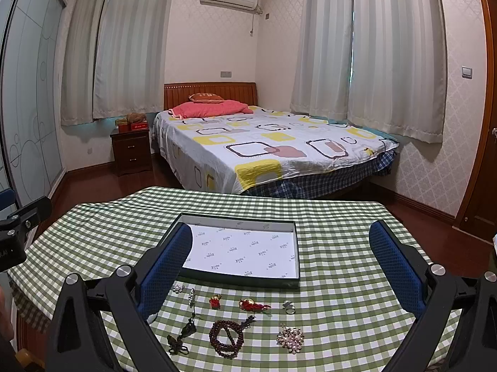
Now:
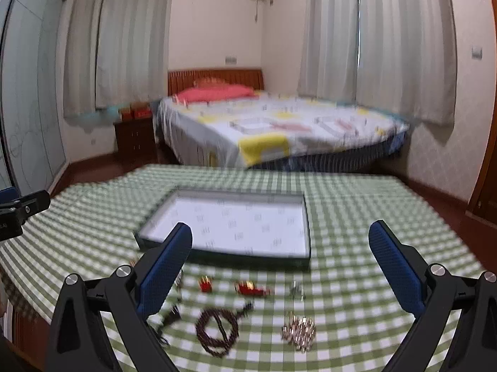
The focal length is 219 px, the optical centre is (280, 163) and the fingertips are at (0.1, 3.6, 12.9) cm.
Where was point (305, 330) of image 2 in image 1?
[295, 337]
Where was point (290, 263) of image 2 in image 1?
[283, 283]
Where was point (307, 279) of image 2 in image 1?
[297, 297]
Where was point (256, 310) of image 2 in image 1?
[256, 321]
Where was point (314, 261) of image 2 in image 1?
[303, 282]
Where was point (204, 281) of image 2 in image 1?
[213, 299]
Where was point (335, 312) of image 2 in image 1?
[320, 323]
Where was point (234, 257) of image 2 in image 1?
[236, 277]
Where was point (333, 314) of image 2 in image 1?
[318, 325]
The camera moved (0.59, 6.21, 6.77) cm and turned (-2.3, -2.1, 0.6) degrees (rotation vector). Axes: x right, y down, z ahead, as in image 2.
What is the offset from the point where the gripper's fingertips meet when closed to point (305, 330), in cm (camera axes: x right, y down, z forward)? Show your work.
In image 1: (295, 337)
Lens distortion: too large to triangulate
Estimated depth ≈ 22.5 cm
Right of the camera ≈ 3.2 cm
Down from the camera ≈ 22.1 cm
Offset = (right, down, depth) - fingertips = (3.2, 22.1, 22.5) - (0.1, 3.6, 12.9) = (3.1, 18.5, 9.6) cm
Between the fingers? no
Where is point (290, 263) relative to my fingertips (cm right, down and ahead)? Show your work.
In image 1: (283, 283)
Lens distortion: too large to triangulate
Estimated depth ≈ 32.7 cm
Right of the camera ≈ 1.6 cm
Down from the camera ≈ 16.2 cm
Offset = (right, down, depth) - fingertips = (1.6, 16.2, 32.7) - (0.1, 3.6, 12.9) = (1.5, 12.6, 19.8) cm
Between the fingers? no
